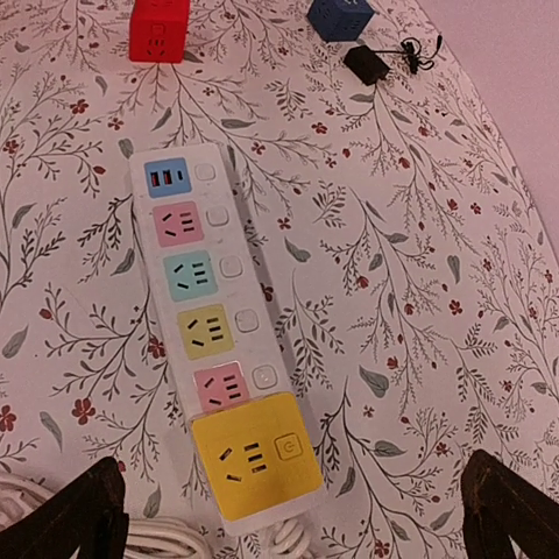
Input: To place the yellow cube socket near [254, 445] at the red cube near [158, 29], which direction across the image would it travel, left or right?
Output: Left
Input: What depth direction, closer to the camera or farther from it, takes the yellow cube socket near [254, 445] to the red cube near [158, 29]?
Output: Farther
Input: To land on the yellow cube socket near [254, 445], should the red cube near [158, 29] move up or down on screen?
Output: Down
